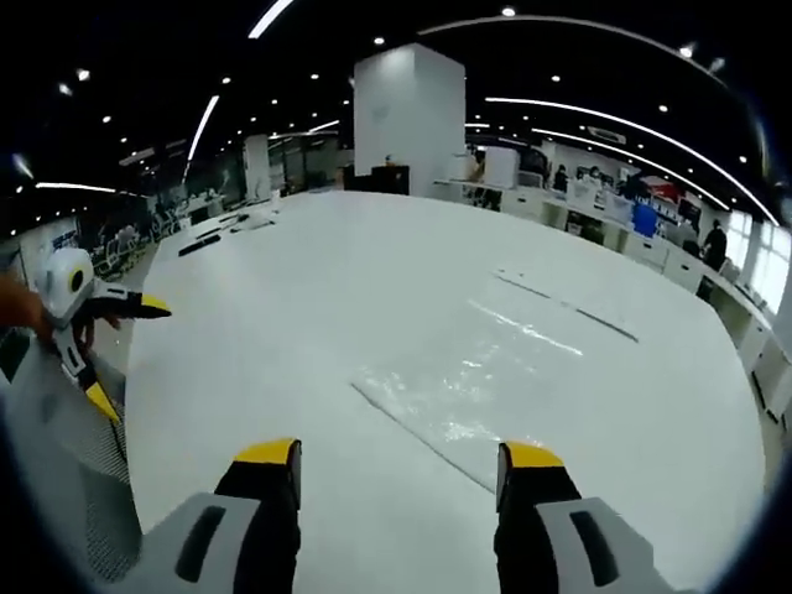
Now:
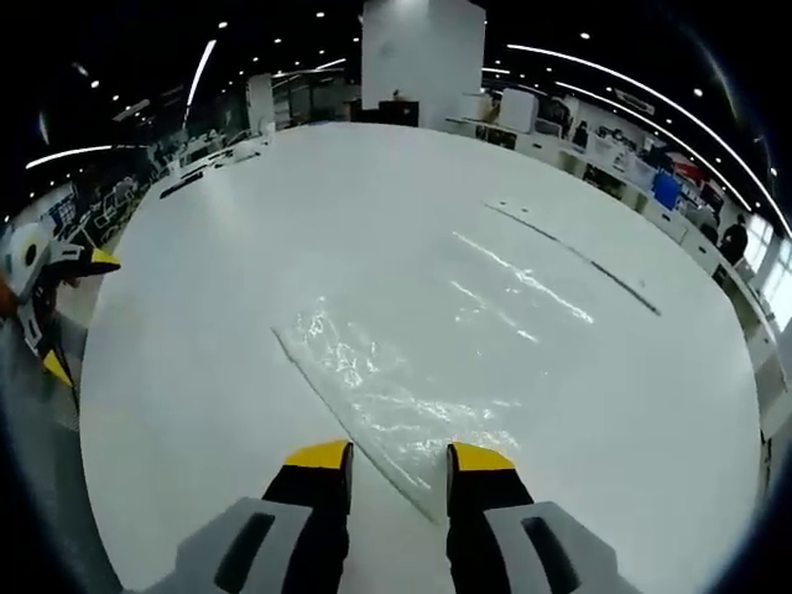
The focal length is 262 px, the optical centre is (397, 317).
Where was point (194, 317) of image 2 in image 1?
[264, 375]
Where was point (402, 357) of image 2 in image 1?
[453, 397]
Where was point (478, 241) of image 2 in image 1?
[489, 307]
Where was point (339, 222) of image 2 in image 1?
[376, 296]
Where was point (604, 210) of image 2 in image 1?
[590, 259]
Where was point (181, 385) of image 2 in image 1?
[265, 432]
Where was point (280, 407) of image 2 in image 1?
[369, 441]
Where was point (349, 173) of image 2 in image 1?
[368, 249]
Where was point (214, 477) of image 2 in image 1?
[316, 502]
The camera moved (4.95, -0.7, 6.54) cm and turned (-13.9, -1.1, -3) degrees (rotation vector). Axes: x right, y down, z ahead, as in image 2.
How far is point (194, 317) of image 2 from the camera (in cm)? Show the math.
Match in image 1: (264, 375)
Lens distortion: too large to triangulate
Depth ≈ 18.5 cm
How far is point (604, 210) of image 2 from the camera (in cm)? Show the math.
Match in image 1: (590, 259)
Lens distortion: too large to triangulate
Depth ≈ 44.6 cm
